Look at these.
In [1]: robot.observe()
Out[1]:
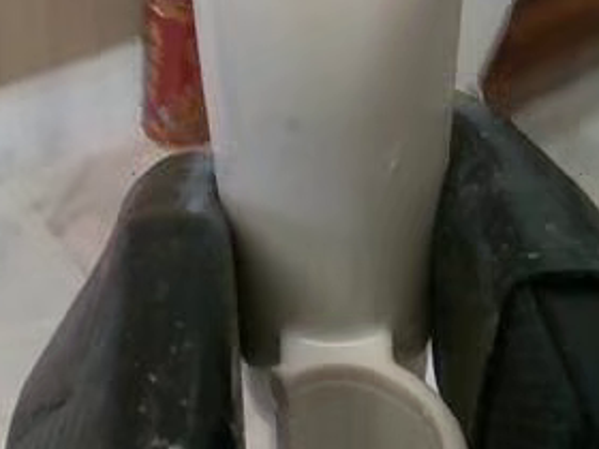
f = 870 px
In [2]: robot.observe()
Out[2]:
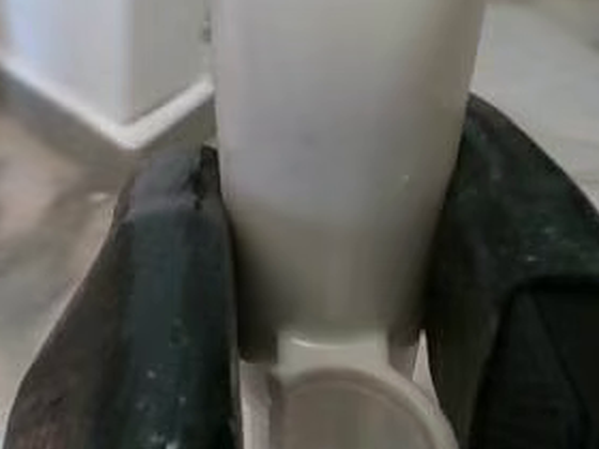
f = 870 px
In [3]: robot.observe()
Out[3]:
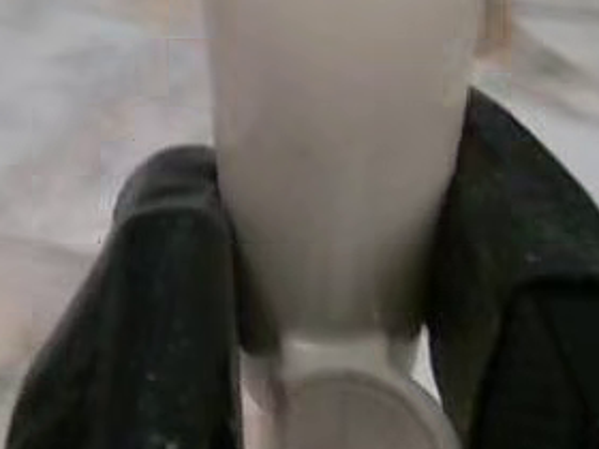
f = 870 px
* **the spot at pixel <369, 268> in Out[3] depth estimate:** 3.0 inches.
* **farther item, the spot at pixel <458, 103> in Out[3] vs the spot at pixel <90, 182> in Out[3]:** The spot at pixel <90, 182> in Out[3].
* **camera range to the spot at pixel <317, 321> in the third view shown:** 3.2 inches.
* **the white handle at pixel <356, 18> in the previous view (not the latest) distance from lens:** 2.5 inches.
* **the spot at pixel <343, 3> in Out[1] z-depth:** 2.5 inches.
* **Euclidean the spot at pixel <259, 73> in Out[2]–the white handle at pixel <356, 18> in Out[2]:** 0.4 inches.
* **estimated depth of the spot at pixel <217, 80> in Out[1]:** 2.8 inches.
